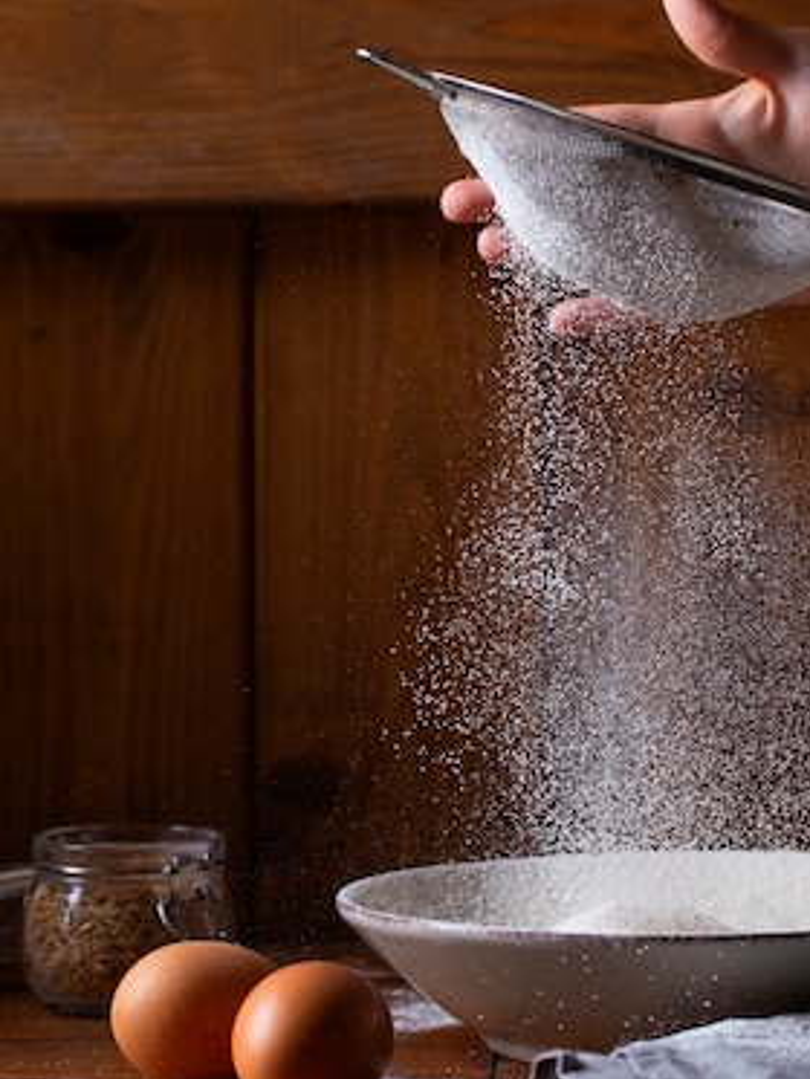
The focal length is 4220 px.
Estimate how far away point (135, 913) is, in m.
1.516
